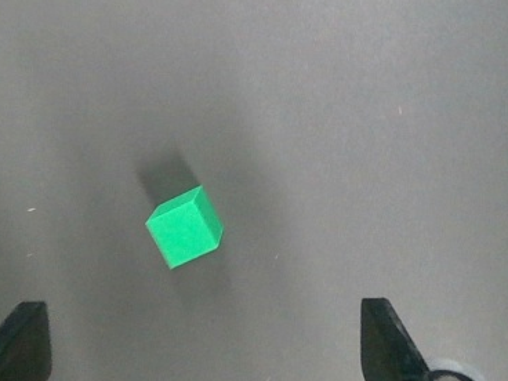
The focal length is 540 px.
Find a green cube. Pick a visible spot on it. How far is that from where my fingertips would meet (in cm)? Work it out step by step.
Where the fingertips would meet: at (206, 335), depth ≈ 16.4 cm
Green cube: at (185, 227), depth ≈ 33.9 cm
Forward = object depth − fingertip depth = 33.9 − 16.4 = 17.5 cm
Right of the fingertips ≈ -2.4 cm
Down from the fingertips ≈ -0.3 cm
Total distance = √(forward² + right² + down²) = √(17.5² + (-2.4)² + (-0.3)²) = 17.7 cm
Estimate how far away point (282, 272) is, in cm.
37.4
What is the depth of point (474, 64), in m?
0.340
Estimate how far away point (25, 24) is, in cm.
35.8
